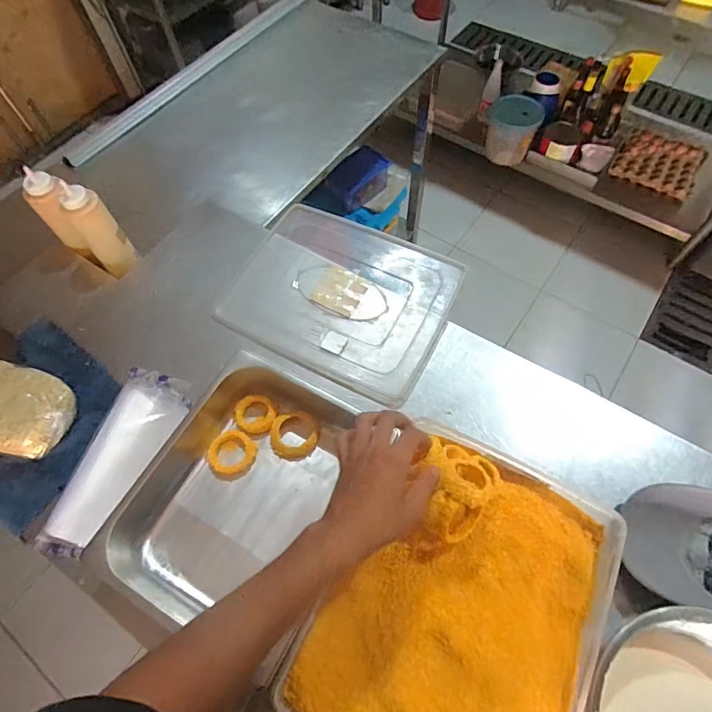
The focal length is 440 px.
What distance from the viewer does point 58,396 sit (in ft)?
2.065

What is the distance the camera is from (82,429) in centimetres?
63.7

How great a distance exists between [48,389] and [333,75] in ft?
3.304

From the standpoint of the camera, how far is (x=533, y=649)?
18.93 inches

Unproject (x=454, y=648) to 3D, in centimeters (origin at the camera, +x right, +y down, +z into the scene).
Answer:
(10.8, 32.0, 48.6)

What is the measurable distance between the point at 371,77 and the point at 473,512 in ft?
3.638

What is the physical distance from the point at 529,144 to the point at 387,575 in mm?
1856

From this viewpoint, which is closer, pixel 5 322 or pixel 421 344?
pixel 421 344

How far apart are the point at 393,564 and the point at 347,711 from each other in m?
0.149

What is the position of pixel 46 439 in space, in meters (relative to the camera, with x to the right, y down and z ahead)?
(-0.419, 0.113, 0.600)

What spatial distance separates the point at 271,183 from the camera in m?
1.060

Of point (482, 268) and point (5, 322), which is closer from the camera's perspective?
point (5, 322)

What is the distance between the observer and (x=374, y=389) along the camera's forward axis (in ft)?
2.197

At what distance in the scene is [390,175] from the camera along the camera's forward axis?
5.001 feet

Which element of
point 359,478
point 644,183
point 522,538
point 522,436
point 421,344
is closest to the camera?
point 359,478

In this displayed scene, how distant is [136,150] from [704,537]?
1372 mm

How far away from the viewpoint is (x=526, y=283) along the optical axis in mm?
1736

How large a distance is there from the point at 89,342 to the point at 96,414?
0.136 metres

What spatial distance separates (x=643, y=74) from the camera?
1.739m

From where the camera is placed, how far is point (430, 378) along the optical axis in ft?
2.224

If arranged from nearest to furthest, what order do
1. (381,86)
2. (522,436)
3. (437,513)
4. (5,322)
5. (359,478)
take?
(359,478), (437,513), (522,436), (5,322), (381,86)

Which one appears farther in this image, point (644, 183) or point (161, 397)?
point (644, 183)

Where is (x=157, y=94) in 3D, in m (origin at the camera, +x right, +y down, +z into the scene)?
(-0.536, -0.706, 1.199)
